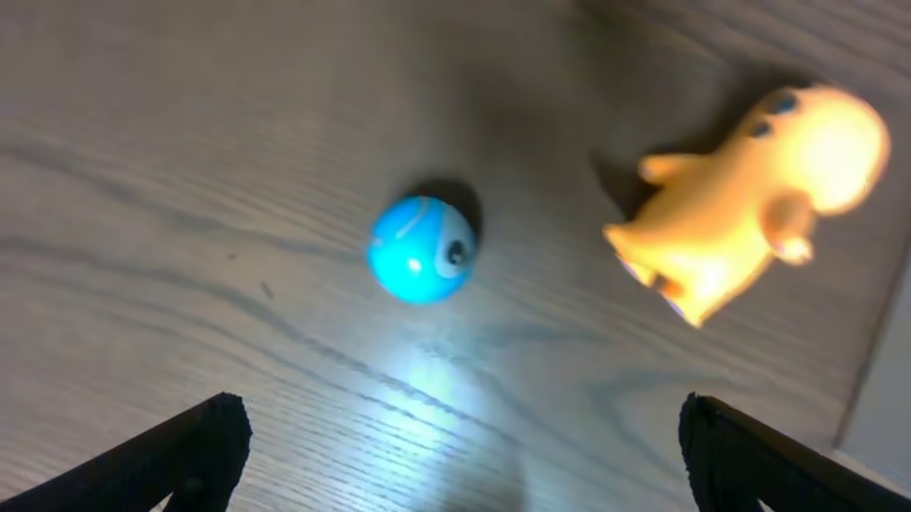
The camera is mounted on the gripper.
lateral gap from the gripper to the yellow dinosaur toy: 13.0 centimeters to the right
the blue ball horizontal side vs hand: Left
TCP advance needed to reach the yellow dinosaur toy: 13.7 centimeters
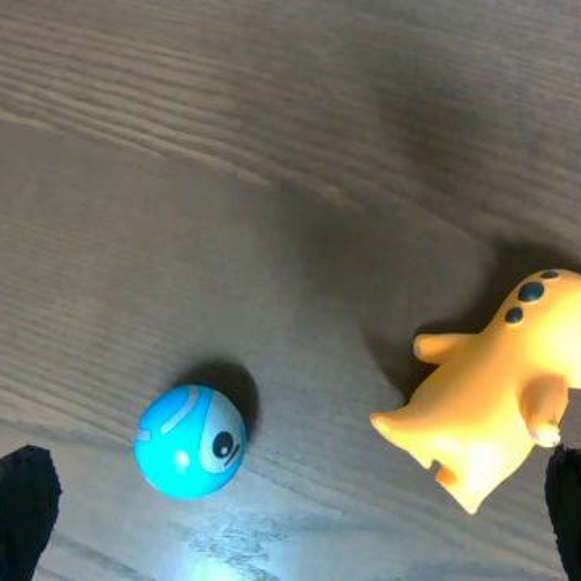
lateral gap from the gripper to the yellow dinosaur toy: 9.2 centimeters to the right
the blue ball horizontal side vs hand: Left
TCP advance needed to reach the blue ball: 13.0 centimeters
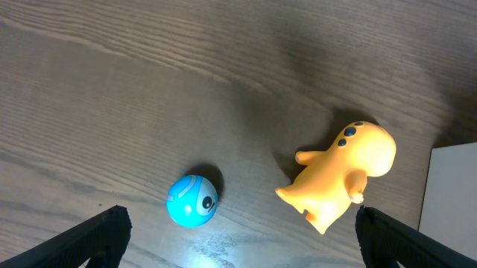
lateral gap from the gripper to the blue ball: 5.1 centimeters to the left
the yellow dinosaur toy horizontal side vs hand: Right
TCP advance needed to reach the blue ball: 13.3 centimeters
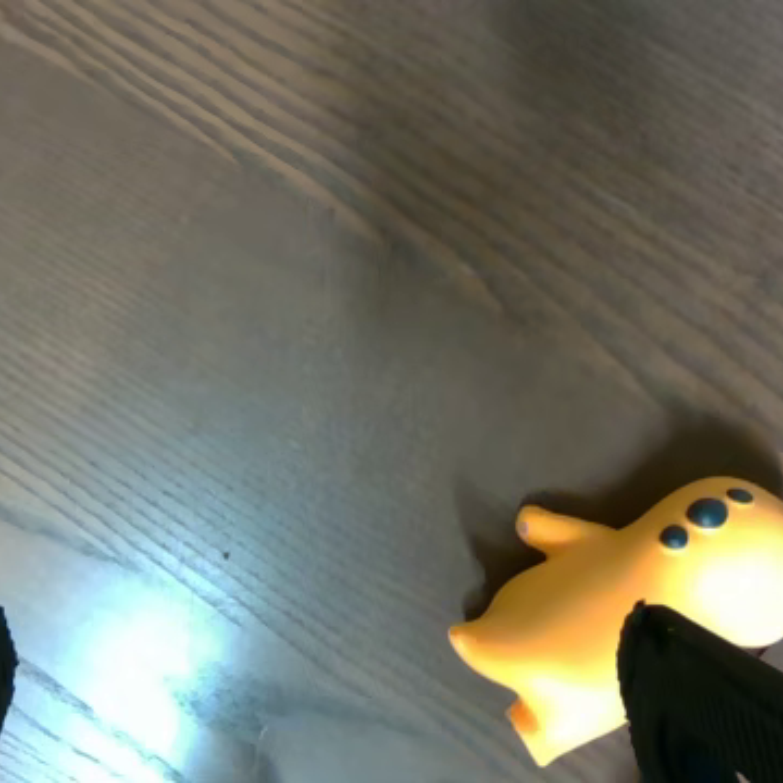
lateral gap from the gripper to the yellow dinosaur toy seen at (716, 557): 15.0 centimeters to the right
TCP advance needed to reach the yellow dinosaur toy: 13.3 centimeters
